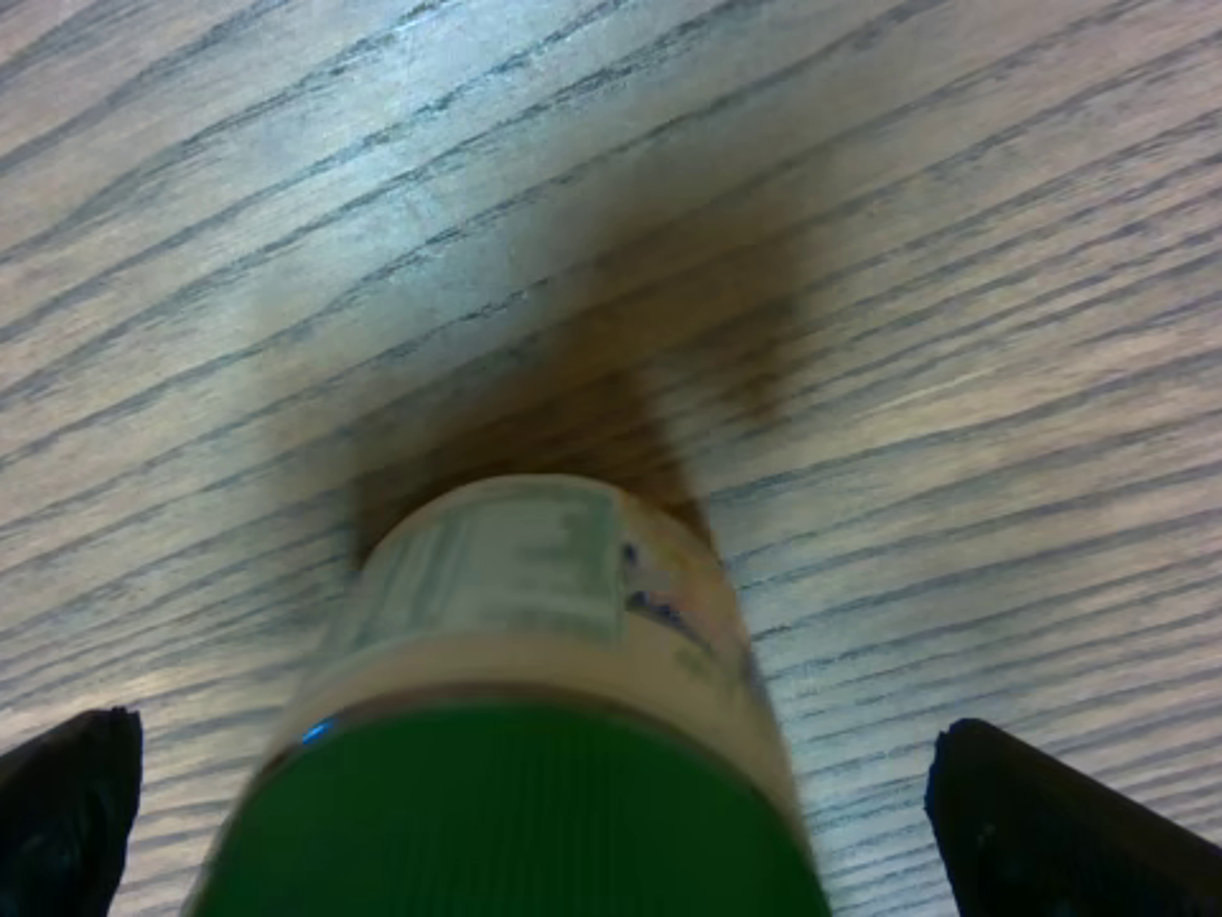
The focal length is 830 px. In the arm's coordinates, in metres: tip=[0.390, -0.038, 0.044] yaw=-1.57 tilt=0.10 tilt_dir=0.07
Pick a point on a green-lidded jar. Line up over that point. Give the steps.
Green-lidded jar: at (528, 765)
Where the gripper would land: (543, 566)
Error right in the image ~ 0.000 m
Error up in the image ~ 0.014 m (measured in the arm's xy plane; from this camera angle, the point appears below the landing spot)
Image right, in the arm's axes = (cos(yaw), sin(yaw)) = (cos(-1.57), sin(-1.57)) = (0.001, -1.000)
Image up, in the arm's axes = (-sin(yaw), cos(yaw)) = (1.000, 0.001)
Move = error right * image right + error up * image up = 0.000 * (0.001, -1.000) + 0.014 * (1.000, 0.001) = (0.014, 0.000) m
New position = tip + move = (0.390, -0.038) + (0.014, 0.000) = (0.404, -0.038) m
Length of the move = sqrt(0.014**2 + 0.000**2) = 0.014 m
Lined up to begin with (within 0.02 m)? 0.014 < 0.02, so yes
